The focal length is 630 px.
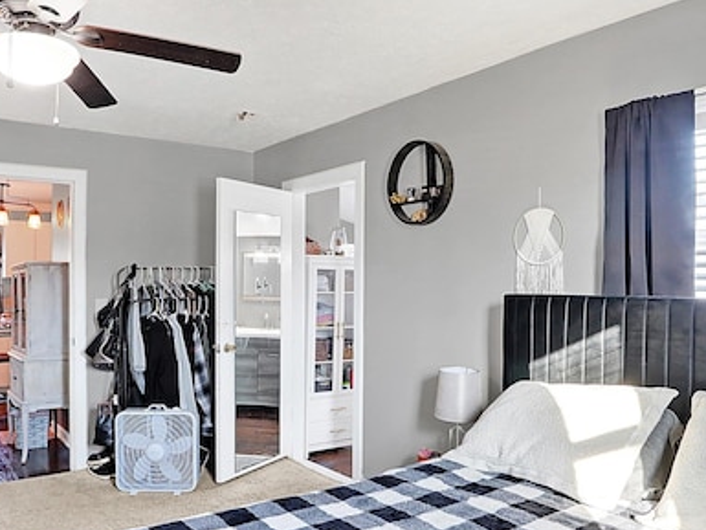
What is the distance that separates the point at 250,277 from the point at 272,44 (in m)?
1.80

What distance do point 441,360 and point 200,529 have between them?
1914mm

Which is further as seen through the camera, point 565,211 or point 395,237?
point 395,237

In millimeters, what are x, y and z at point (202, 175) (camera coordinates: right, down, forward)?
(-1183, -700, 4916)

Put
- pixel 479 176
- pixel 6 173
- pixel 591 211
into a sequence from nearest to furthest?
pixel 591 211, pixel 479 176, pixel 6 173

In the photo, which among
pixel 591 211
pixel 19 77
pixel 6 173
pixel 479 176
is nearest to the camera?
pixel 19 77

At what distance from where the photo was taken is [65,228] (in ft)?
16.6

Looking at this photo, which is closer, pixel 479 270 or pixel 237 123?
pixel 479 270

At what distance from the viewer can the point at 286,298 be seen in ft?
14.6

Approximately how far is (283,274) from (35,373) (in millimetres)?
2163

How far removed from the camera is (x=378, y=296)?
12.6ft

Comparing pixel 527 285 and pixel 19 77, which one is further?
pixel 527 285

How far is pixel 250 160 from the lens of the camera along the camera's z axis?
5.17 meters

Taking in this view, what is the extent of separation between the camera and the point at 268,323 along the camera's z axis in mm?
4375

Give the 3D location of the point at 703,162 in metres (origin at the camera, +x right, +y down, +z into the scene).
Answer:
(1.29, -0.38, 2.41)

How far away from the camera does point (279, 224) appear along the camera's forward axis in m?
4.46

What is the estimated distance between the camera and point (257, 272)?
431 centimetres

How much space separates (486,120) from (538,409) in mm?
1512

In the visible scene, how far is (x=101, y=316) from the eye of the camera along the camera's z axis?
442 cm

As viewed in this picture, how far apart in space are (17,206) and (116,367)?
427 centimetres

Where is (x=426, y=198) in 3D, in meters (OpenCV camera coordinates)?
(0.40, -0.36, 3.49)

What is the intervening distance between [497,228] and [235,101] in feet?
5.62

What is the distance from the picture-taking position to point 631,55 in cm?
263
